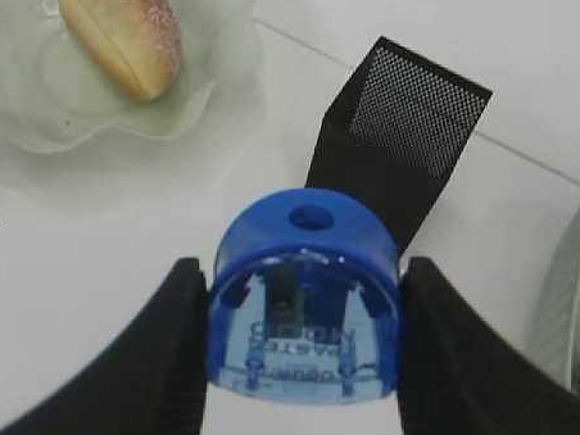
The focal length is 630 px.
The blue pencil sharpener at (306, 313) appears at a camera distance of 109 millimetres.
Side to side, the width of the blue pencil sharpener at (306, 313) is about 32 millimetres.
